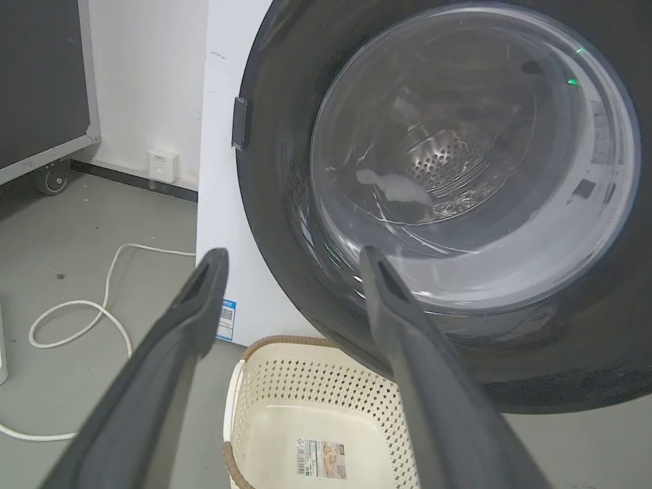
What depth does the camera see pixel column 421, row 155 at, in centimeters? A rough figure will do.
46cm
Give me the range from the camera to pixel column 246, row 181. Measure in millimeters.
440mm
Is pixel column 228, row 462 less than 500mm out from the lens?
Yep
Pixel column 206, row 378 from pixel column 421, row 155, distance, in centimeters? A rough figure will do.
54cm
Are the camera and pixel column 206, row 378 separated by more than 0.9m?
Nope
